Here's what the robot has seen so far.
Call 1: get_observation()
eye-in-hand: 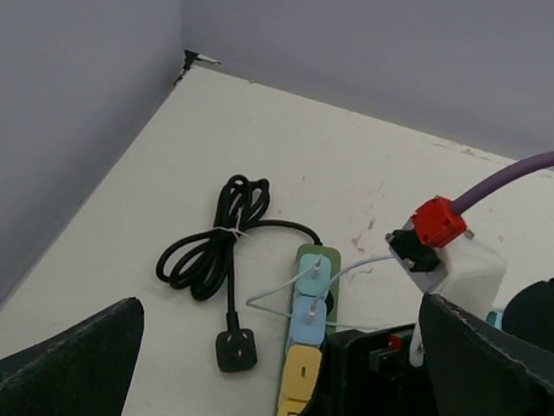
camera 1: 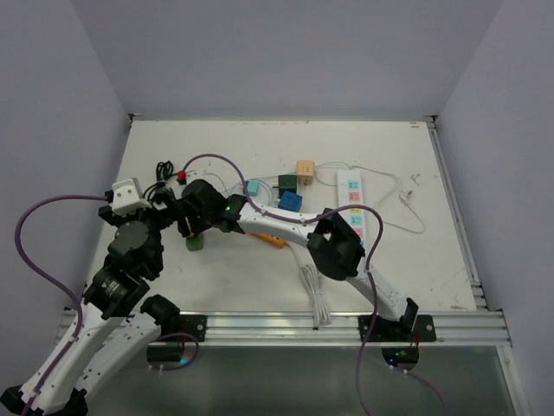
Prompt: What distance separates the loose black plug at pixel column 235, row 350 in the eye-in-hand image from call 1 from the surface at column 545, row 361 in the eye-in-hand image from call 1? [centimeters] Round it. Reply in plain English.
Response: It's about 34 cm.

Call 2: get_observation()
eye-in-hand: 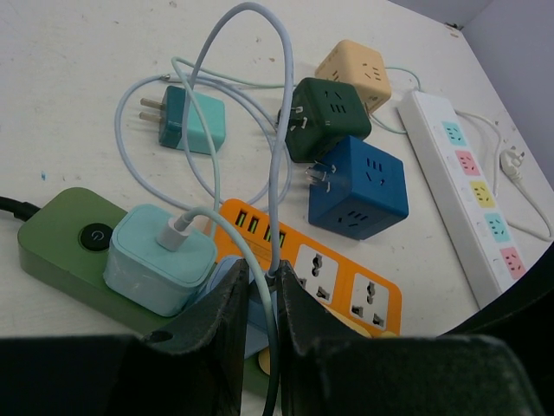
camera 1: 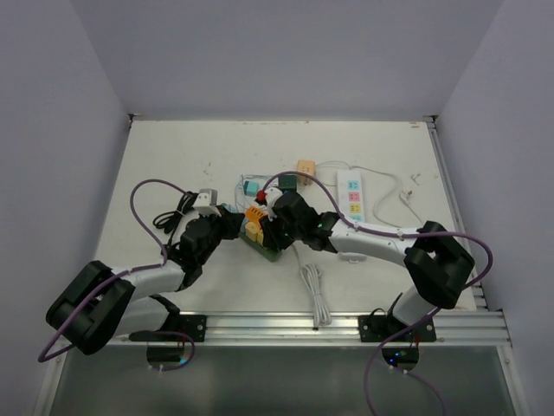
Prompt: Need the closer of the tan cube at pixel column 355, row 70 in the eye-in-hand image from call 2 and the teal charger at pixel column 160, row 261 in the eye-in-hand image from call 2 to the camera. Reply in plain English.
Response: The closer one is the teal charger.

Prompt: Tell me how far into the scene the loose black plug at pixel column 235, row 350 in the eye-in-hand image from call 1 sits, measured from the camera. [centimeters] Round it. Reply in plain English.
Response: The depth is 41 cm.

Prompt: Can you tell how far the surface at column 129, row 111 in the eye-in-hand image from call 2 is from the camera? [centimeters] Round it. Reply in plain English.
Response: The depth is 25 cm.

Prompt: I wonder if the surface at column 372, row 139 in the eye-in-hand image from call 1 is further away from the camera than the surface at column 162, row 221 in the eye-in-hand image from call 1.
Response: yes

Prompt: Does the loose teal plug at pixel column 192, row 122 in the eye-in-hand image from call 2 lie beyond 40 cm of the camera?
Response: no

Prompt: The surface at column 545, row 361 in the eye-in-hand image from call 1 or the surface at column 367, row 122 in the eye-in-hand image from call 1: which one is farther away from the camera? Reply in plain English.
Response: That would be the surface at column 367, row 122 in the eye-in-hand image from call 1.

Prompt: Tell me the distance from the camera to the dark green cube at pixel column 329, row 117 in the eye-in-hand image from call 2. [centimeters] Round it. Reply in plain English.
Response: The depth is 27 cm.

